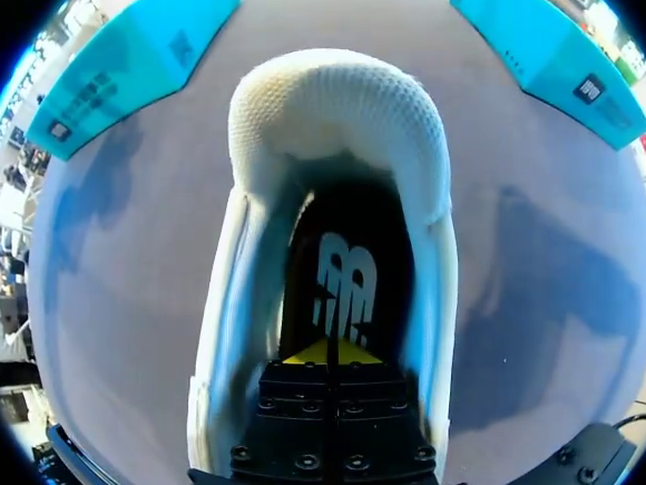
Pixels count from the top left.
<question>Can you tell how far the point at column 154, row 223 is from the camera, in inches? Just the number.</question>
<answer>6.4</answer>
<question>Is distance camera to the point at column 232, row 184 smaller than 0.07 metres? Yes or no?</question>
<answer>no</answer>
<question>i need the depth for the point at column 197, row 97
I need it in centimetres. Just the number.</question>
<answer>18.6</answer>
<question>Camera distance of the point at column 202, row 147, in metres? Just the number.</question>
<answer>0.170</answer>
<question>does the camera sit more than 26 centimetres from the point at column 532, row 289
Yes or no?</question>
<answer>no</answer>
